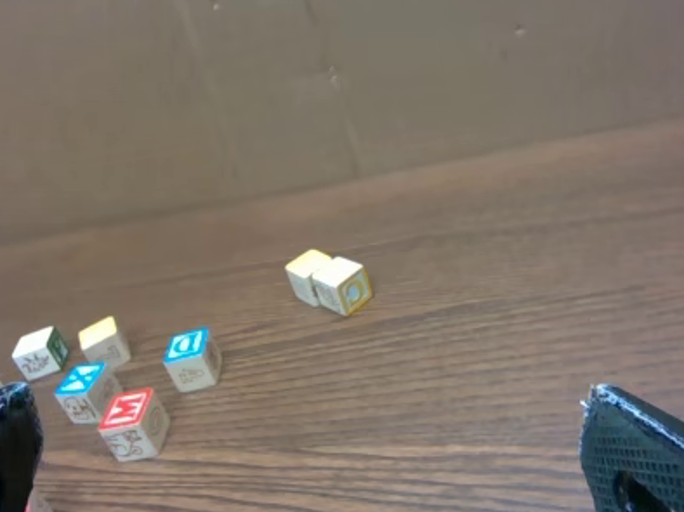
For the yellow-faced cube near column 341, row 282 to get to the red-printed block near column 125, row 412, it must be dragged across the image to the left.
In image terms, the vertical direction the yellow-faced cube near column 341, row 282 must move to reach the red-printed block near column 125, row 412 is down.
